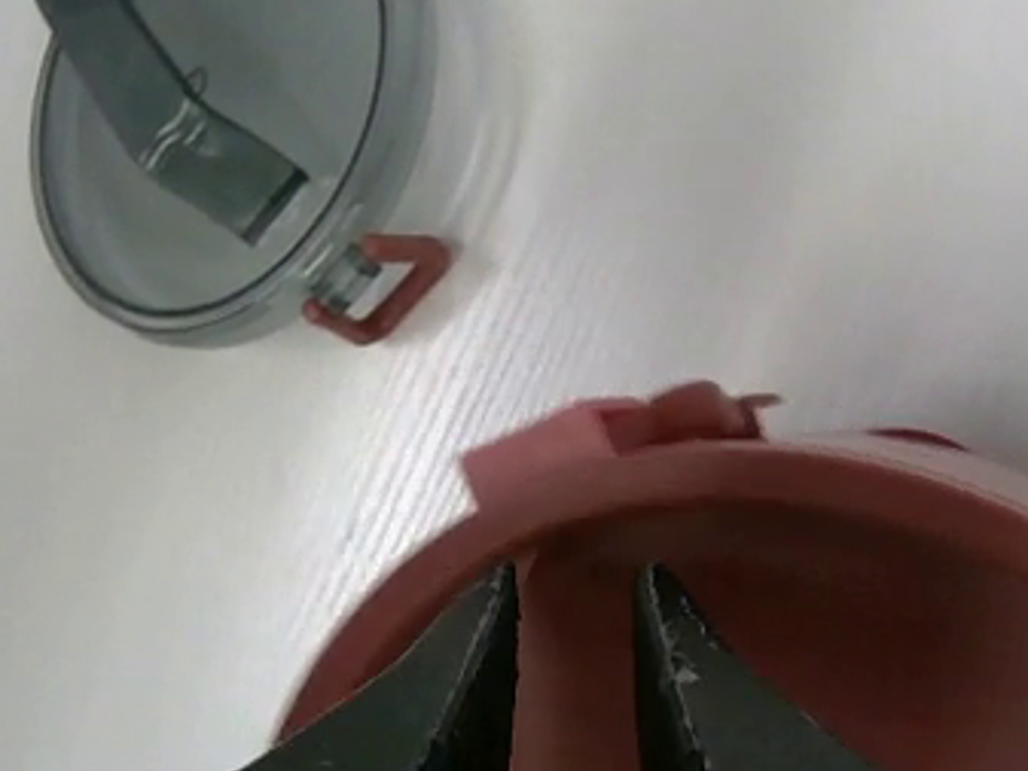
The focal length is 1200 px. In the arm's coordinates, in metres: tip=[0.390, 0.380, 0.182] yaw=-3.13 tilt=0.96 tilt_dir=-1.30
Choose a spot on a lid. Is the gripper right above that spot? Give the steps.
Lid: at (236, 71)
Where the gripper would land: (592, 574)
Error right in the picture ≈ -0.149 m
Error up in the picture ≈ 0.123 m
Picture right, in the arm's axes = (cos(yaw), sin(yaw)) = (cos(-3.13), sin(-3.13)) = (-1.000, -0.012)
Picture up, in the arm's axes = (-sin(yaw), cos(yaw)) = (0.012, -1.000)
Move = error right × picture right + error up × picture up = -0.149 × (-1.000, -0.012) + 0.123 × (0.012, -1.000) = (0.150, -0.121) m
Goal = tip + move = (0.390, 0.380) + (0.150, -0.121) = (0.540, 0.259) m
Distance to move = √(0.150² + (-0.121)²) = 0.193 m
Lined up (within 0.02 m)? 0.193 ≥ 0.02, so no
